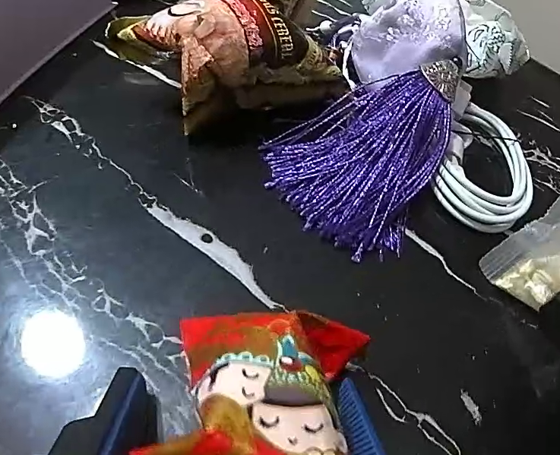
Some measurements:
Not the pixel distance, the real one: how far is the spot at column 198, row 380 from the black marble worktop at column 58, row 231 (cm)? about 8.5 cm
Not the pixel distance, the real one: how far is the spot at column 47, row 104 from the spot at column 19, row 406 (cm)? about 14.4 cm
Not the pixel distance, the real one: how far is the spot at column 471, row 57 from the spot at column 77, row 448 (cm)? about 21.6 cm
